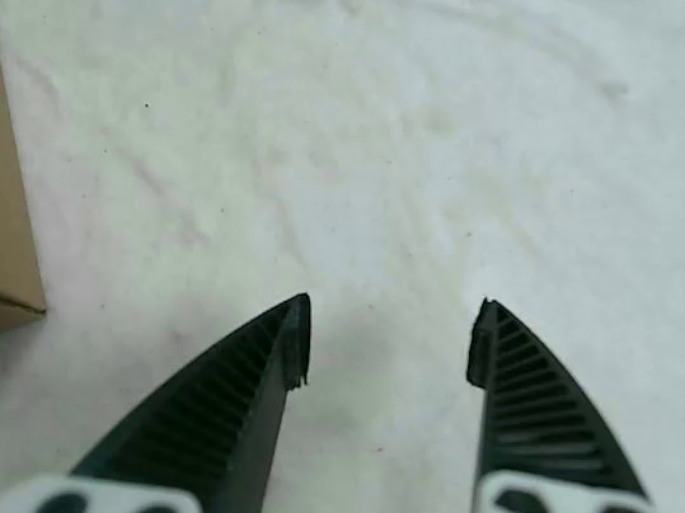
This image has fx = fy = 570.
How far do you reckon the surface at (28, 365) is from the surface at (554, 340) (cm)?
17.3 cm

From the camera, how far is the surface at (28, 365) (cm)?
18.5 cm

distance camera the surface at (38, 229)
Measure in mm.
199 mm

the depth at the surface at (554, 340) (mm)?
195 mm

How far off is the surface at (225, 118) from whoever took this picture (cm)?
21.5 cm

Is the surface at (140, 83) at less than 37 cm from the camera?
yes

